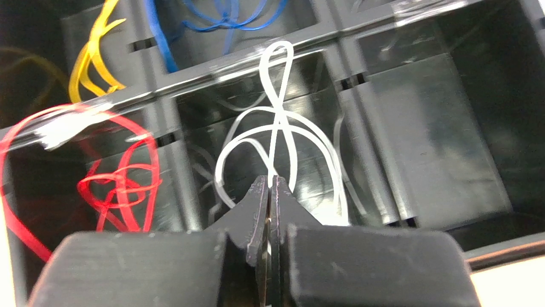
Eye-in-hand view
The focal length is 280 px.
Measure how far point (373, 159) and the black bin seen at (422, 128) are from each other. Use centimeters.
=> From point (373, 159) to the black bin seen at (422, 128) it is 10 centimeters.
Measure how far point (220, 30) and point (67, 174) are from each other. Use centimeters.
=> From point (220, 30) to point (67, 174) it is 18 centimeters.
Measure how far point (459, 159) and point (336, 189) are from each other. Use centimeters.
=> From point (459, 159) to point (336, 189) it is 11 centimeters.
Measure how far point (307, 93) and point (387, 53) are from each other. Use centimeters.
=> From point (307, 93) to point (387, 53) it is 7 centimeters.
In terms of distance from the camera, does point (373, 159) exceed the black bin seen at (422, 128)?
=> no
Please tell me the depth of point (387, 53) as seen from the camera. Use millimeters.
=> Point (387, 53) has a depth from the camera of 205 millimeters.
